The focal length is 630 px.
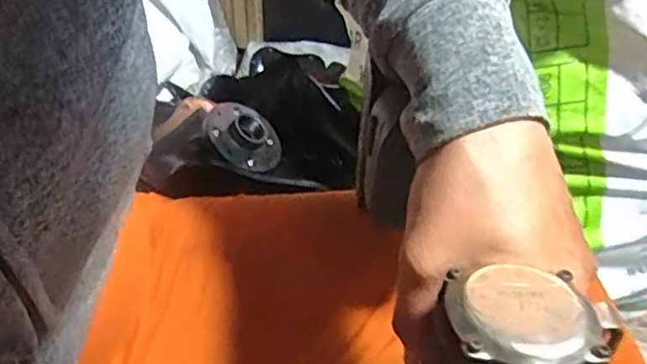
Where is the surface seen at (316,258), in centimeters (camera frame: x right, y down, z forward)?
(-0.7, 6.0, 49.8)

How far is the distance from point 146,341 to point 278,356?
113mm

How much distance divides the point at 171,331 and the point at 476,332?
280mm

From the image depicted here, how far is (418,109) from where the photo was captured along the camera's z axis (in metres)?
0.285

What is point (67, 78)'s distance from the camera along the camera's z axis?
0.664 ft

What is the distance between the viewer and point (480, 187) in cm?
26.4

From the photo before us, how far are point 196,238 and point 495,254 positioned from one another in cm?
26.8

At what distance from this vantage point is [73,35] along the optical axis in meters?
0.203

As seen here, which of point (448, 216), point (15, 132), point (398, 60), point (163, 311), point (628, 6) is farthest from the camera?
point (628, 6)

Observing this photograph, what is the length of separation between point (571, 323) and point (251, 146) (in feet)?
1.727

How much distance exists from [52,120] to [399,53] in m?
0.163

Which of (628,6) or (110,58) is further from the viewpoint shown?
(628,6)

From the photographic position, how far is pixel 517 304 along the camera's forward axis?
22.9cm

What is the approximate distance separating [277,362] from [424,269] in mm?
264

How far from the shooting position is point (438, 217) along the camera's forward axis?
10.50 inches

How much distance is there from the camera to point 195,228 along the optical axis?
47.8 centimetres

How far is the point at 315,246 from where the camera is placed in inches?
19.65

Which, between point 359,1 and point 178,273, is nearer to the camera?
point 359,1

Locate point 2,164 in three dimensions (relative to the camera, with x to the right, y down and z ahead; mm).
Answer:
(-103, -6, 190)

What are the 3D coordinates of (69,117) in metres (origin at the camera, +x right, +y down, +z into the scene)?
(-0.084, -0.022, 0.201)

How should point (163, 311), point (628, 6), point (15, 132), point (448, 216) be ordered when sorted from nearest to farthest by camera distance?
1. point (15, 132)
2. point (448, 216)
3. point (163, 311)
4. point (628, 6)

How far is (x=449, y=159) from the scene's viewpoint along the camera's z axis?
0.268 meters

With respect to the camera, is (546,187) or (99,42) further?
(546,187)
